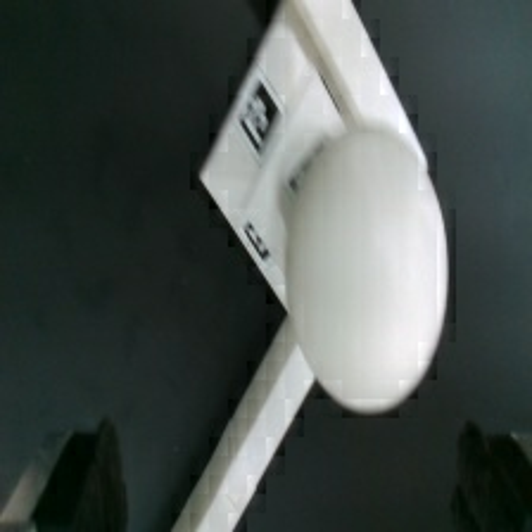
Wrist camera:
Does the white cone-shaped lamp shade at column 366, row 252 stretch wider than 2 centimetres? Write 1 for yes and 0 for no.
1
